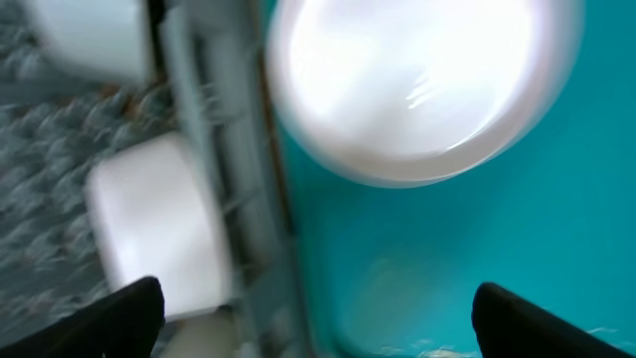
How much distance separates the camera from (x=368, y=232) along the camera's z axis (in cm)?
26.2

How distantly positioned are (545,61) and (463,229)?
0.127 metres

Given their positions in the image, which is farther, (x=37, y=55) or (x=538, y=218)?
(x=37, y=55)

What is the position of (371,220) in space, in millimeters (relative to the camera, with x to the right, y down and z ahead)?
(42, 32, 259)

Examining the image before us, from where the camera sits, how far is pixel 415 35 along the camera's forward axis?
0.737 ft

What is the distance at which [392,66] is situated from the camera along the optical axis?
232 mm

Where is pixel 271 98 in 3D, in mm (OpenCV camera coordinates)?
(-36, -61, 245)

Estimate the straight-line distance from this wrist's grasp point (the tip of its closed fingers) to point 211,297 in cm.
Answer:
11.0

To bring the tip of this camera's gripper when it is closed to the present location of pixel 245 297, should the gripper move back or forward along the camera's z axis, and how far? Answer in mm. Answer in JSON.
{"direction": "forward", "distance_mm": 95}

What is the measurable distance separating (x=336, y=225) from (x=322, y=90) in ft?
0.352

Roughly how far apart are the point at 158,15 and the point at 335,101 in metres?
0.126

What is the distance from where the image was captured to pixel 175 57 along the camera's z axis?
164mm

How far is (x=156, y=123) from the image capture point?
0.882 feet

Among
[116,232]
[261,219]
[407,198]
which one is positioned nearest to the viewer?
[116,232]

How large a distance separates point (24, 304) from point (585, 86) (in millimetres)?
537

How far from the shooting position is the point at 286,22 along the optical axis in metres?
0.224

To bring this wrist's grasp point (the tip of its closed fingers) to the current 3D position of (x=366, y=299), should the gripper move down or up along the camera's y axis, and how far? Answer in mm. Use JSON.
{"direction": "down", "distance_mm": 68}

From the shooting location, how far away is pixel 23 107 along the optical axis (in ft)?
0.969

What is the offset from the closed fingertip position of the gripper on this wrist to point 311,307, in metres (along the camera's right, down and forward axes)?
(-0.006, 0.075, 0.180)

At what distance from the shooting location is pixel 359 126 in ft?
0.798

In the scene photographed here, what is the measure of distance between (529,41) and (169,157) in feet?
0.761

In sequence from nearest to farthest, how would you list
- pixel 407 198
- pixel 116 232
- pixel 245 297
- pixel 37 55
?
pixel 116 232 < pixel 245 297 < pixel 407 198 < pixel 37 55

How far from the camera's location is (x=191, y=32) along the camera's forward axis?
170 millimetres

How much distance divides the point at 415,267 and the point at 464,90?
0.454 feet

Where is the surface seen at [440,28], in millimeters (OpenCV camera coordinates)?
(83, -104, 220)

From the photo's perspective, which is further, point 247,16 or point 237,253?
point 247,16

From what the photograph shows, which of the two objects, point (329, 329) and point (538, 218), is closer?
point (538, 218)
